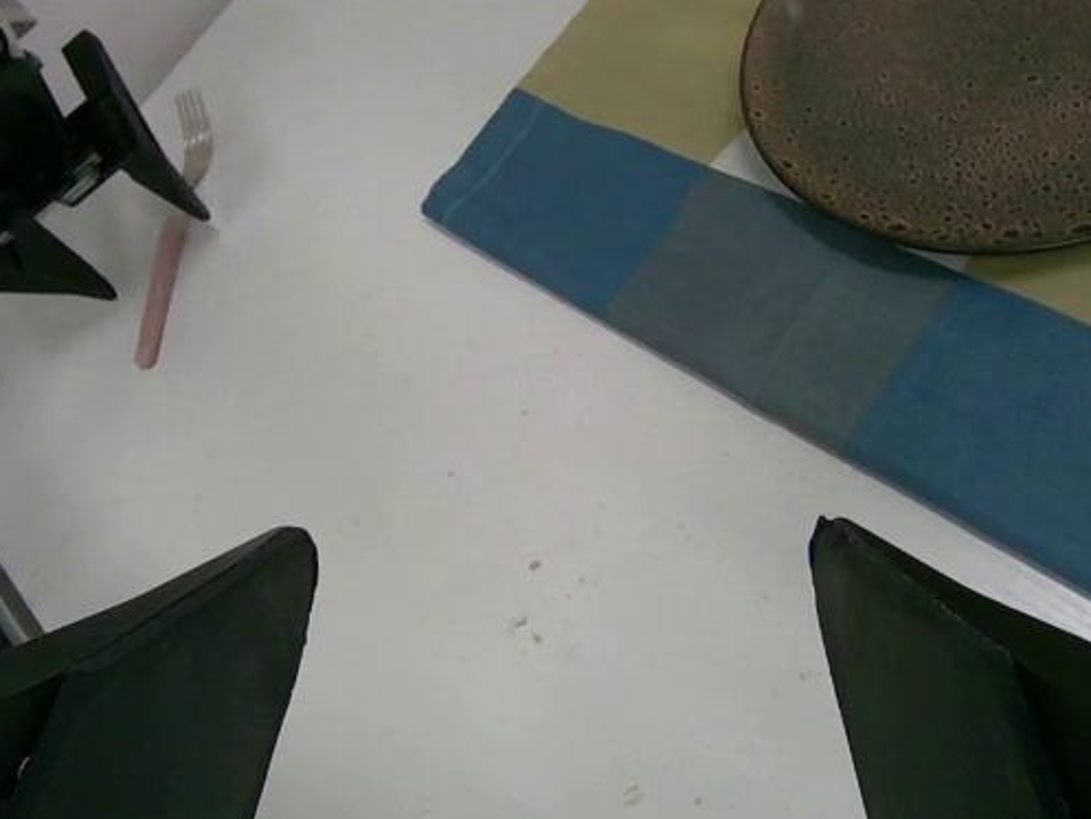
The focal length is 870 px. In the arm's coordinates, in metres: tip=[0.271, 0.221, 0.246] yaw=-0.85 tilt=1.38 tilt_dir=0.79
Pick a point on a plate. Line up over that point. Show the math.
Plate: pixel (1028, 51)
Going straight down, the gripper lands at: (782, 733)
Error right in the image ~ 0.151 m
Error up in the image ~ 0.285 m
Image right, in the arm's axes = (cos(yaw), sin(yaw)) = (cos(-0.85), sin(-0.85)) = (0.660, -0.751)
Image up, in the arm's axes = (-sin(yaw), cos(yaw)) = (0.751, 0.660)
Move = error right * image right + error up * image up = 0.151 * (0.660, -0.751) + 0.285 * (0.751, 0.660) = (0.314, 0.075) m
New position = tip + move = (0.271, 0.221) + (0.314, 0.075) = (0.585, 0.296) m
Length of the move = sqrt(0.314**2 + 0.075**2) = 0.323 m
Lined up before moving (within 0.02 m)? 0.323 >= 0.02, so no
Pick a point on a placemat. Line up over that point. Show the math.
Placemat: pixel (808, 315)
Going straight down, the gripper lands at: (782, 733)
Error right in the image ~ 0.034 m
Error up in the image ~ 0.177 m
Image right, in the arm's axes = (cos(yaw), sin(yaw)) = (cos(-0.85), sin(-0.85)) = (0.660, -0.751)
Image up, in the arm's axes = (-sin(yaw), cos(yaw)) = (0.751, 0.660)
Move = error right * image right + error up * image up = 0.034 * (0.660, -0.751) + 0.177 * (0.751, 0.660) = (0.155, 0.091) m
New position = tip + move = (0.271, 0.221) + (0.155, 0.091) = (0.426, 0.312) m
Length of the move = sqrt(0.155**2 + 0.091**2) = 0.180 m
Lined up before moving (within 0.02 m)? 0.180 >= 0.02, so no
